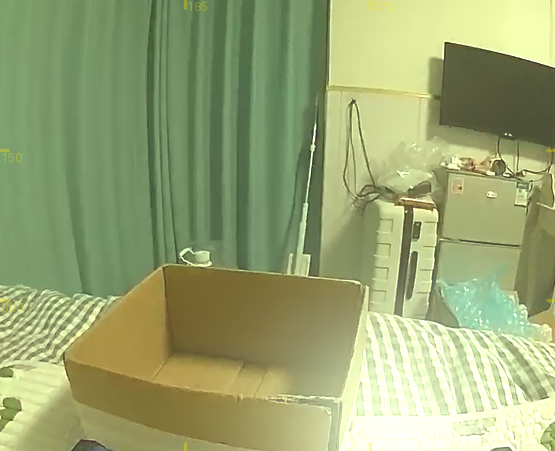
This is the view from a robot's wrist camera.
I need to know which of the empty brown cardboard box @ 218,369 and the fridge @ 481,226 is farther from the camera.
The fridge is the farther one.

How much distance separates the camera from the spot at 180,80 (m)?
Approximately 2.17 metres.

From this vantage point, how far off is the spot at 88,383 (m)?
Roughly 0.28 metres.

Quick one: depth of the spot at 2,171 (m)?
The spot at 2,171 sits about 1.15 metres away.

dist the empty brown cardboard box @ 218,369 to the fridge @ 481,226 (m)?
About 1.59 metres, straight-line.

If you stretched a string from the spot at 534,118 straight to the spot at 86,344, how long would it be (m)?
The distance is about 2.22 metres.

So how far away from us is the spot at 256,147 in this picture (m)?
Its depth is about 2.20 metres.

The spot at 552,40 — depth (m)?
The spot at 552,40 sits about 1.83 metres away.

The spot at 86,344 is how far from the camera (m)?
About 0.32 metres.

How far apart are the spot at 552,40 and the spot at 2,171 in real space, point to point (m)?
Close to 2.49 metres.

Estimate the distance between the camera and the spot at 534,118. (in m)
Estimated at 1.89 metres.

